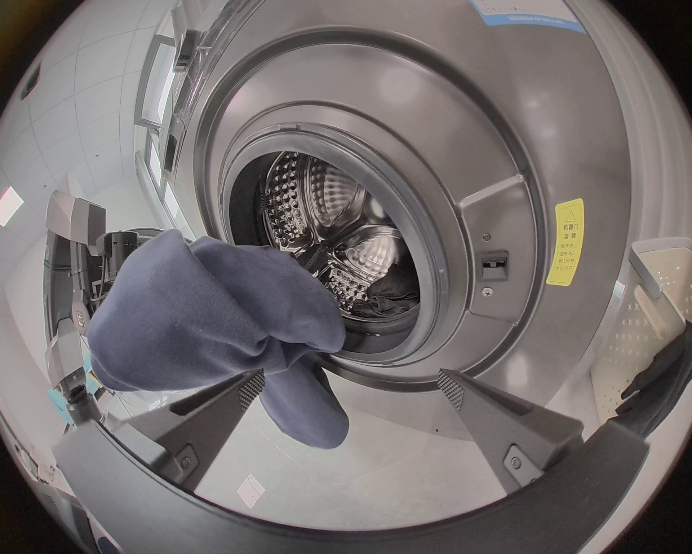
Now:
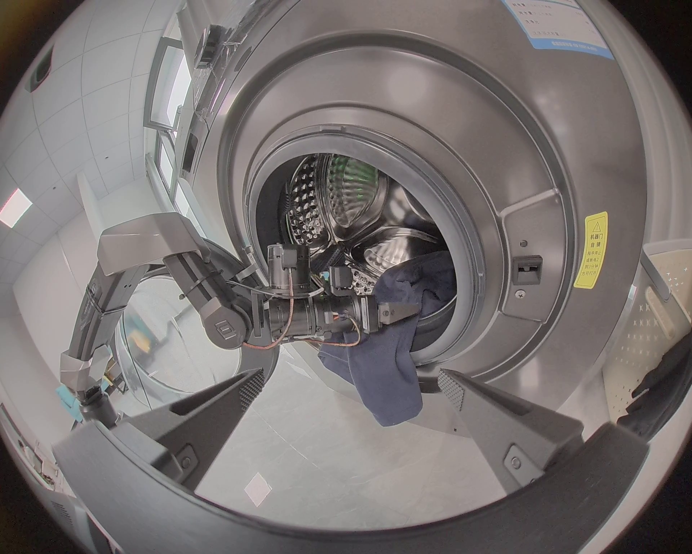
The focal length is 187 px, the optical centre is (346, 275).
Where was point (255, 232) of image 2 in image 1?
[230, 230]
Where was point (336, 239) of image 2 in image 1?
[319, 239]
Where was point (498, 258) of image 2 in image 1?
[461, 254]
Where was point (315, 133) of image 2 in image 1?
[274, 132]
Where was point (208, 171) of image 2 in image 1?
[186, 170]
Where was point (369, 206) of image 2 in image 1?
[350, 204]
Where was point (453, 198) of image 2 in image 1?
[407, 191]
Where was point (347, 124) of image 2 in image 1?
[305, 122]
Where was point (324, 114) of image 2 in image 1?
[284, 113]
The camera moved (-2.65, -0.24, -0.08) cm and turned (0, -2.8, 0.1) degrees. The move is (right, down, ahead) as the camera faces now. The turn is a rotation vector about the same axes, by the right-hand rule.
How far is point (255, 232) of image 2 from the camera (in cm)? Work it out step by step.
Match in image 1: (230, 230)
Lens distortion: too large to triangulate
Estimated depth ≈ 26.2 cm
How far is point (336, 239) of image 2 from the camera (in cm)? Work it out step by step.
Match in image 1: (319, 239)
Lens distortion: small
With the camera's turn undone = (319, 239) rotated by (0, 2.8, -0.1) degrees = (328, 239)
Shift in x = 328 - 336 = -8 px, too small to triangulate
Estimated depth ≈ 58.9 cm
